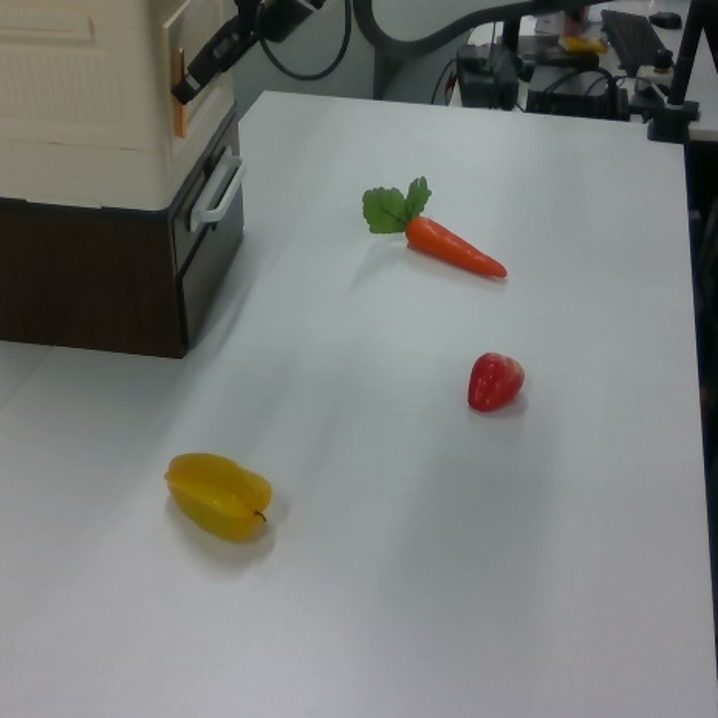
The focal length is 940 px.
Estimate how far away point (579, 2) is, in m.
0.803
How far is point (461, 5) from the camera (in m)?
0.813
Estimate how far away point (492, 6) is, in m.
0.813
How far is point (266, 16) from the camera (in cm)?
95.0
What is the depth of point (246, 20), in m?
0.958
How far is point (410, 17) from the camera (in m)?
0.819
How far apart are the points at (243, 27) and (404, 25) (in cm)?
20.4
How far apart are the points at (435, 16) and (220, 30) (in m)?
0.263
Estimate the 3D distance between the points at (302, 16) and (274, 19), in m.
0.029
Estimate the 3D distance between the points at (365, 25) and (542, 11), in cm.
15.2
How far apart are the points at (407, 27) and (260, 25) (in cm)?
19.0
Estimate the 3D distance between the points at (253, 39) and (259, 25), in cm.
5.6
